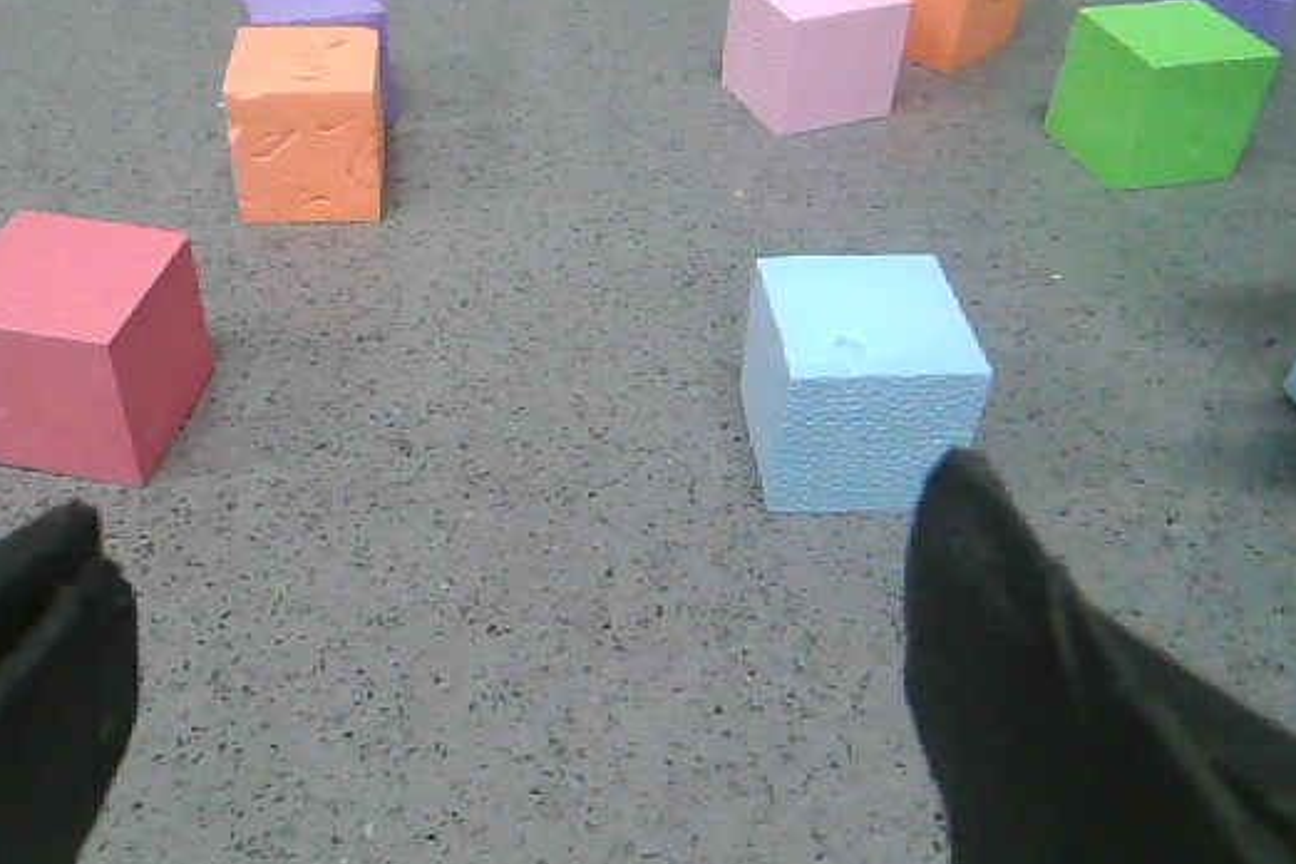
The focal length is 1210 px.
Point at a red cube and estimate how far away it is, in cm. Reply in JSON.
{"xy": [70, 338], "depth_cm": 36.1}
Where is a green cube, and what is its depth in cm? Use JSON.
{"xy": [1163, 83], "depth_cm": 51.6}
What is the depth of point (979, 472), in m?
0.10
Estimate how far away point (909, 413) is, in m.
0.37
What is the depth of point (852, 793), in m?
0.32
